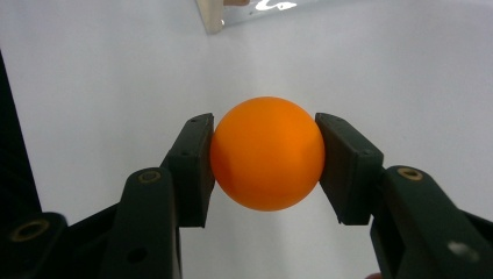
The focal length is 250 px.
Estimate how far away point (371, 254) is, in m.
0.193
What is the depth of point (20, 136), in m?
0.193
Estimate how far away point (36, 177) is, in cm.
19.5
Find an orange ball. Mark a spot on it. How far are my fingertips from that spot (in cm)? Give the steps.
Where the fingertips would meet: pixel (266, 154), depth ≈ 11.2 cm
Orange ball: pixel (268, 150), depth ≈ 8.6 cm
Ahead = object depth − fingertip depth = 8.6 − 11.2 = -2.6 cm
Right of the fingertips ≈ -0.1 cm
Down from the fingertips ≈ -0.3 cm
Total distance = √(ahead² + right² + down²) = √((-2.6)² + (-0.1)² + (-0.3)²) = 2.6 cm
